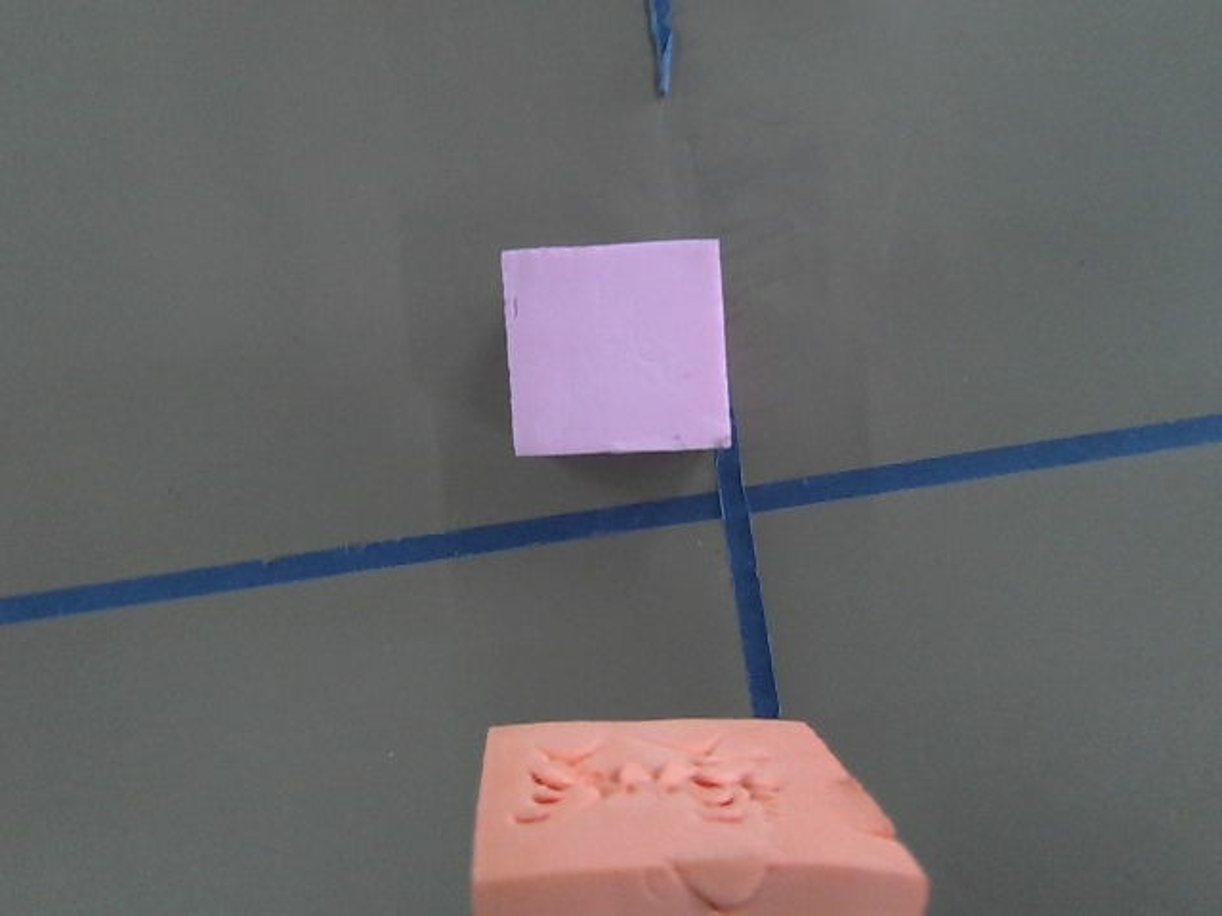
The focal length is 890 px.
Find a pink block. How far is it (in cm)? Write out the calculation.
Position in the image: (613, 325)
Opposite edges: (507, 355), (725, 342)
Size in pixels = sqrt((725 - 507)^2 + (355 - 342)^2) = 218 px
True size: about 5.8 cm
Distance = focal length * true size / size in pixels = 890 * 5.8 / 218 = 23.7 cm
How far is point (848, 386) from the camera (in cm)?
29.7
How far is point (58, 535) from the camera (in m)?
0.299
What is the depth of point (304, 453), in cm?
29.6
